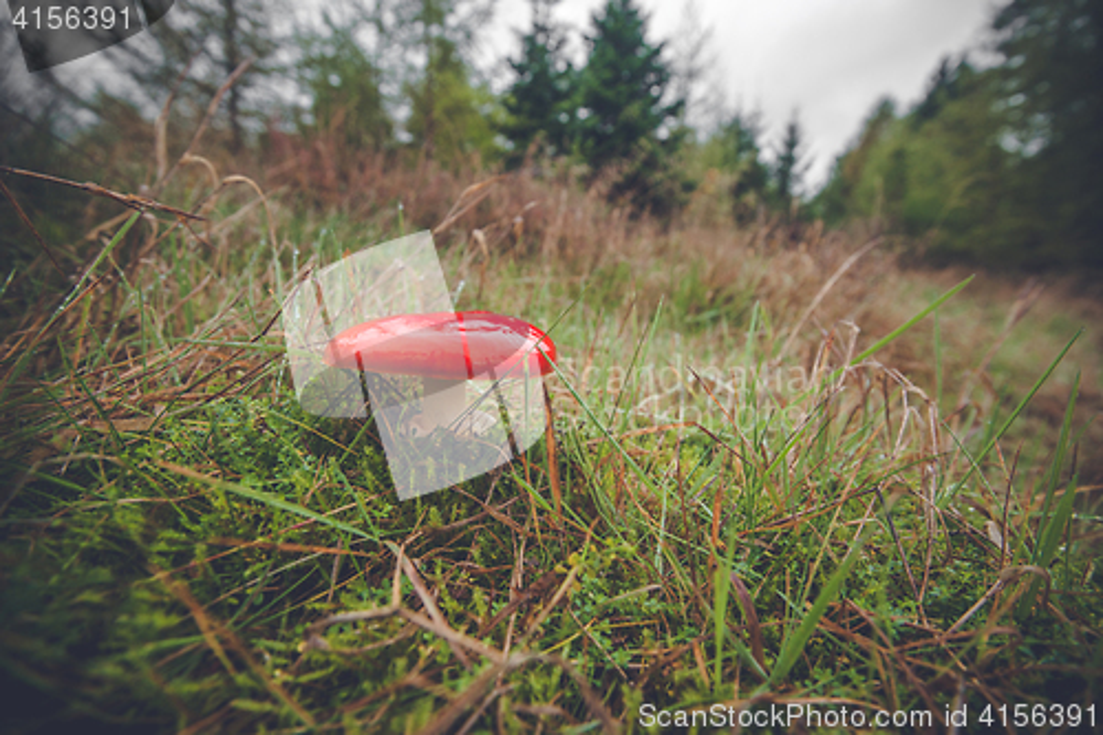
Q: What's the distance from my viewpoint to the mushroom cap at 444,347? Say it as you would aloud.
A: twenty-five centimetres
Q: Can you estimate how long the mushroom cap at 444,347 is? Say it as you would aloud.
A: twelve centimetres
